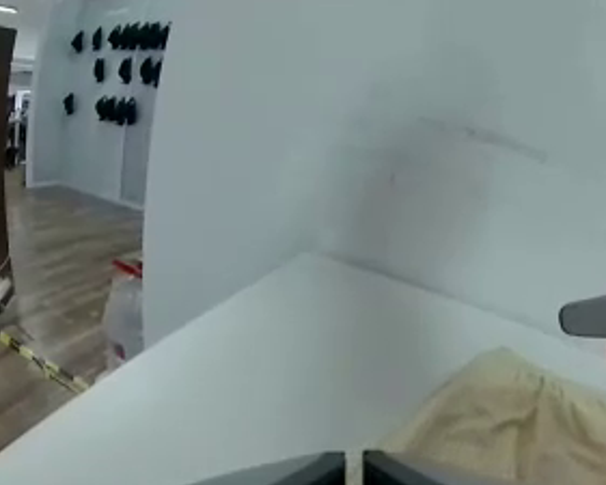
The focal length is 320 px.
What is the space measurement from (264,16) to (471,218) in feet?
1.789

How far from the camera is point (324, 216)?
0.613m

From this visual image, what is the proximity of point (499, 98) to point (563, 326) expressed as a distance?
1.444ft

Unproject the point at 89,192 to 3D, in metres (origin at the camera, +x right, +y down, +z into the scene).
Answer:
(-2.499, -0.637, 3.606)

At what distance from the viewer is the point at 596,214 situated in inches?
16.86

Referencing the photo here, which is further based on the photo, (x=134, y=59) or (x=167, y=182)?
(x=134, y=59)

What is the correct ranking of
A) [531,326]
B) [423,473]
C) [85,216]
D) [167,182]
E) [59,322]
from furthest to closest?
[85,216], [59,322], [167,182], [531,326], [423,473]

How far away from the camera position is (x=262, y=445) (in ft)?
0.815

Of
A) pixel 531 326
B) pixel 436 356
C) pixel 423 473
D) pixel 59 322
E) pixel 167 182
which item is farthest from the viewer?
pixel 59 322

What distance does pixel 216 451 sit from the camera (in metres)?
0.234

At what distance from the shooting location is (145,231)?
0.782 metres

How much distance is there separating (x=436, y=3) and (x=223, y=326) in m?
0.614

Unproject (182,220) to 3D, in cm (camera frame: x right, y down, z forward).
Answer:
(-27.3, -5.2, 73.5)

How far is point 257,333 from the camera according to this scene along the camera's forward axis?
397 millimetres

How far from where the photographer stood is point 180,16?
0.654 meters

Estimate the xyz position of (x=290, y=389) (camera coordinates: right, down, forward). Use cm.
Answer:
(-1.7, 15.4, 32.1)

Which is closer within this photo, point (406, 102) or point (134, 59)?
point (406, 102)

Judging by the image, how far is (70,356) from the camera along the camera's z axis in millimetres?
1400

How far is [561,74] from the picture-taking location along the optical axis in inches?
16.51

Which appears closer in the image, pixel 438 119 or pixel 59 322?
pixel 438 119

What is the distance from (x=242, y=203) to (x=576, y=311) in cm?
60.1

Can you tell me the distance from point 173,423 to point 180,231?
1.801ft

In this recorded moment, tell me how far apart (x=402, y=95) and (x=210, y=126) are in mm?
382
